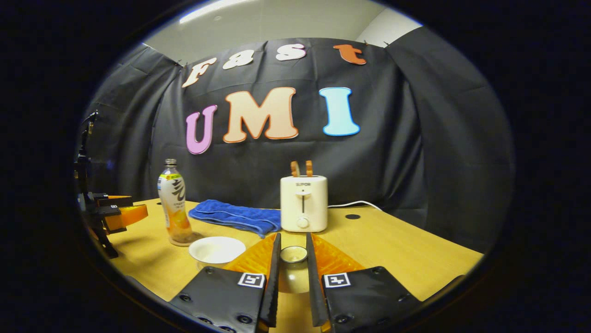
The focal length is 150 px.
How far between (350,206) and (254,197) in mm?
484

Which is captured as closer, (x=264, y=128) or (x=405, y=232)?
(x=405, y=232)

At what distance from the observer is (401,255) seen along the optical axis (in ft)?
0.619

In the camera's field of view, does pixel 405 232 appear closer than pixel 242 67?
Yes

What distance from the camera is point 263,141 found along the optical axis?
71.6 cm

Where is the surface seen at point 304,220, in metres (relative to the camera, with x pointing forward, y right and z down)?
(0.371, 0.026, 0.153)

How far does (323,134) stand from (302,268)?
2.179ft

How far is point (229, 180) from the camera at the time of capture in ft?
2.457

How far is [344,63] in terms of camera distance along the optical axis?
2.136 ft

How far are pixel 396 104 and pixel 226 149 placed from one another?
0.945 meters

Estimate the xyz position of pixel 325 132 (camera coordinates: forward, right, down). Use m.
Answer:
(0.672, 0.147, -0.202)

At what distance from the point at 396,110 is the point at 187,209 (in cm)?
114.9

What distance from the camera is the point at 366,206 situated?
2.084ft

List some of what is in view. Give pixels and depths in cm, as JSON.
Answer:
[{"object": "teacup lid", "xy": [293, 254], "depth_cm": 10.9}]

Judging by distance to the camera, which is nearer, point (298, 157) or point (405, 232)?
point (405, 232)

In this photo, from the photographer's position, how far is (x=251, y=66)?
28.21 inches

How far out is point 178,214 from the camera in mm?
236

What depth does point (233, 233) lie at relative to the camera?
14.15 inches
